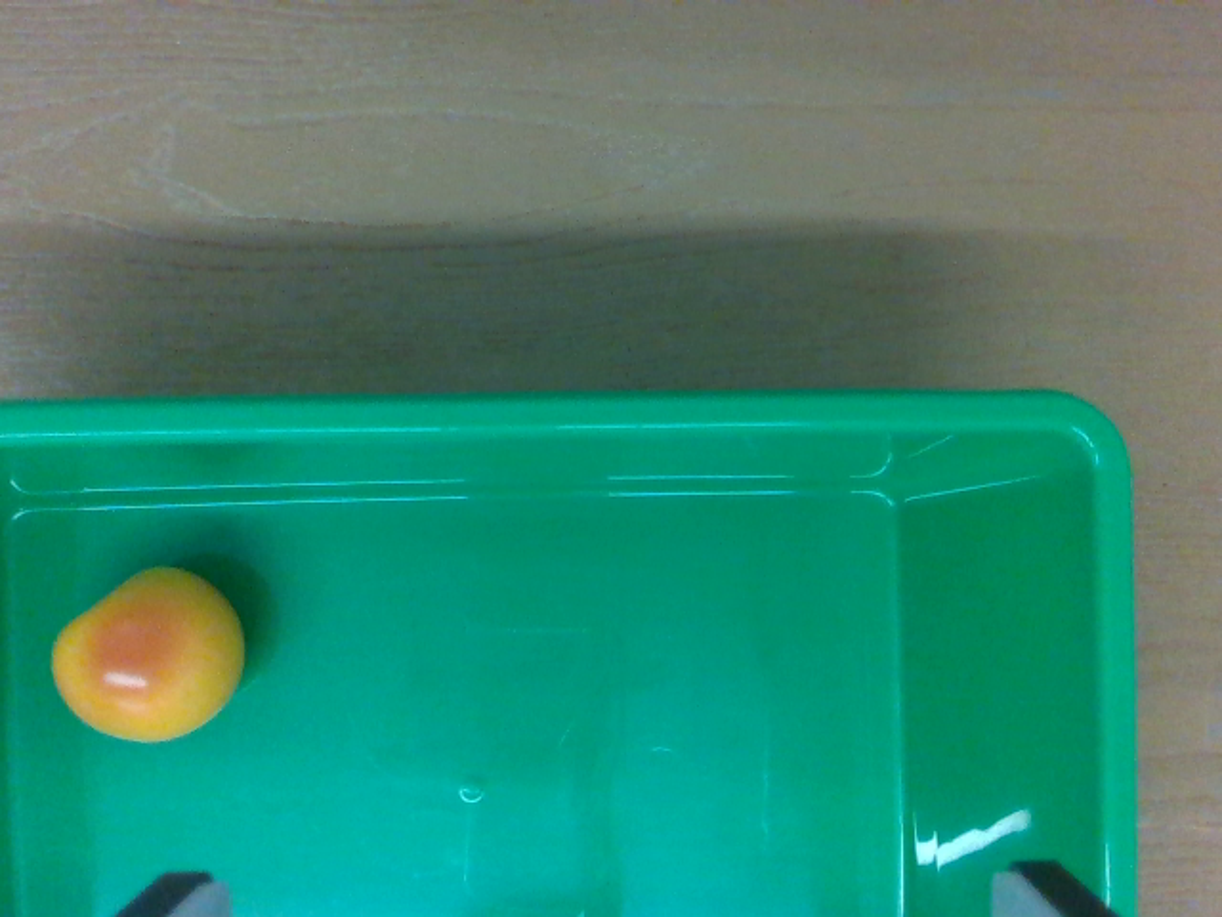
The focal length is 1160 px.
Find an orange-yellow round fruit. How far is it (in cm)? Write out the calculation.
Location: (147, 652)
Edge pixels: (105, 596), (201, 725)
Size in the image = sqrt((201 - 105)^2 + (725 - 596)^2) = 161 px
True size: about 5.5 cm
Depth = focal length * true size / size in the image = 1160 * 5.5 / 161 = 39.6 cm
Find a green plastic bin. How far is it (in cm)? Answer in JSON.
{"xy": [1012, 449], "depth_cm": 36.2}
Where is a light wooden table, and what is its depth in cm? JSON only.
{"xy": [611, 153], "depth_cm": 45.8}
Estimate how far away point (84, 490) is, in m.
0.445
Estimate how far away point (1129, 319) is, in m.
0.474
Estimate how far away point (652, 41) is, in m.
0.457
